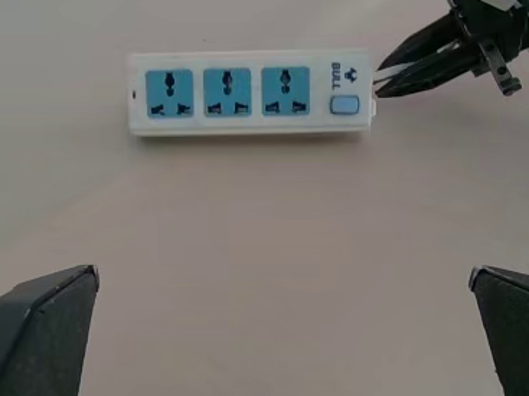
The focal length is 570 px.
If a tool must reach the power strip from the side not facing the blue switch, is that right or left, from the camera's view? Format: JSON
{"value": "left"}
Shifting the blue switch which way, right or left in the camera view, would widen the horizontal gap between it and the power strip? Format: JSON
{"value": "right"}
